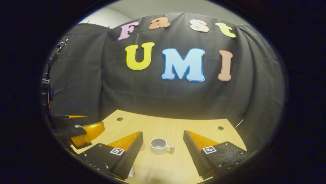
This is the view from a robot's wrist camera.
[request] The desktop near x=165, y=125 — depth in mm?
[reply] 606 millimeters
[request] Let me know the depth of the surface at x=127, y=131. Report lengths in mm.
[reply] 487 millimeters
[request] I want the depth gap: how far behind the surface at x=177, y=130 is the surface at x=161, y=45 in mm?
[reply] 94 millimeters
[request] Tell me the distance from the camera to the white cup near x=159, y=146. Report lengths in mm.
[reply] 368 millimeters
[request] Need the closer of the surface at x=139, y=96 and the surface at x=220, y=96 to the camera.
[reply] The surface at x=220, y=96
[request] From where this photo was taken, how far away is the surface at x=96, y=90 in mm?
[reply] 811 millimeters
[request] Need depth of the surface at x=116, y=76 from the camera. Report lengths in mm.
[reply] 817 millimeters
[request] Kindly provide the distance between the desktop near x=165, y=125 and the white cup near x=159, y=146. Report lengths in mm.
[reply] 246 millimeters
